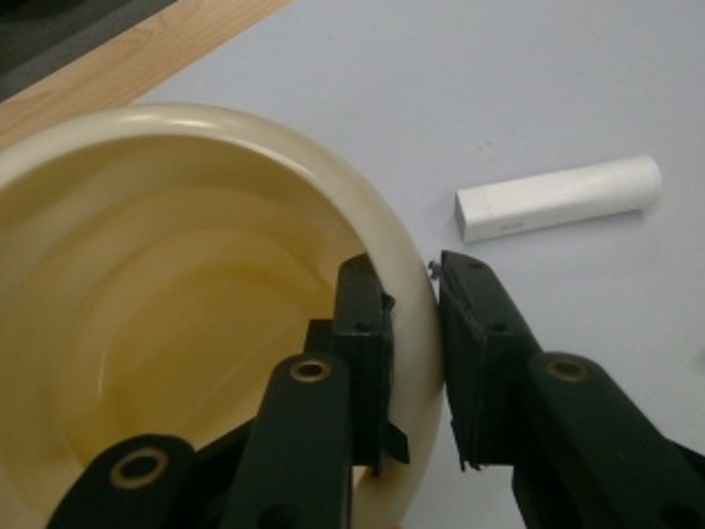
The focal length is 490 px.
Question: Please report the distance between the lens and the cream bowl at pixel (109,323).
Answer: 14.1 cm.

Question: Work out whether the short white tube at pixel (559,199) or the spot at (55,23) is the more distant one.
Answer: The spot at (55,23).

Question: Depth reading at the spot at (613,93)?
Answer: 26.6 cm.

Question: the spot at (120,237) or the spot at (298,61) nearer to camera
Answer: The spot at (120,237).

